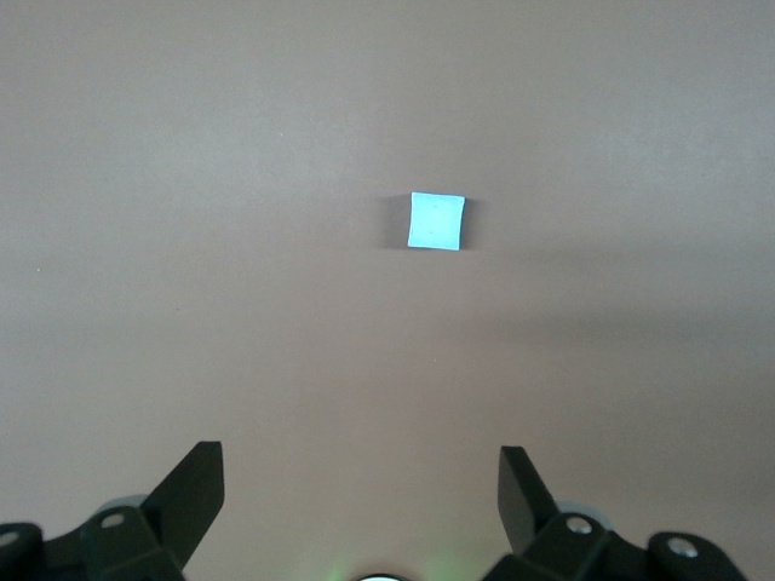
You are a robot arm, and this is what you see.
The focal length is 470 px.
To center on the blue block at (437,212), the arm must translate right.
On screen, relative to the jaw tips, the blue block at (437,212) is higher.
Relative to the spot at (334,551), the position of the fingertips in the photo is higher.
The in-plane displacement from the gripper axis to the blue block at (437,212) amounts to 6.3 centimetres right and 12.5 centimetres up.
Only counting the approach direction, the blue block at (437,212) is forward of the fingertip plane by 39.0 centimetres.
